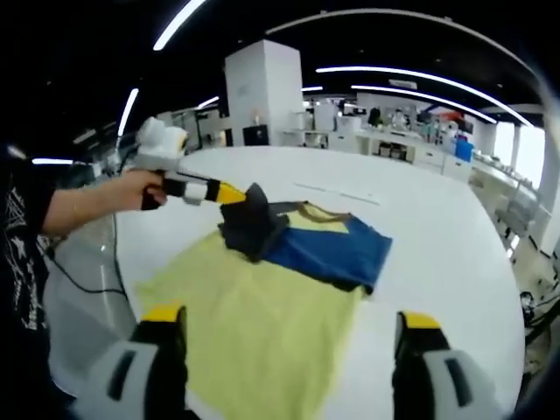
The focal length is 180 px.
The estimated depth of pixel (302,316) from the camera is 22 centimeters.
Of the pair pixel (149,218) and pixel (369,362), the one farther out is pixel (149,218).
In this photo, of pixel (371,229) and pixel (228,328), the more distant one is pixel (371,229).
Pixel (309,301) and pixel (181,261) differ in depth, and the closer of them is pixel (309,301).
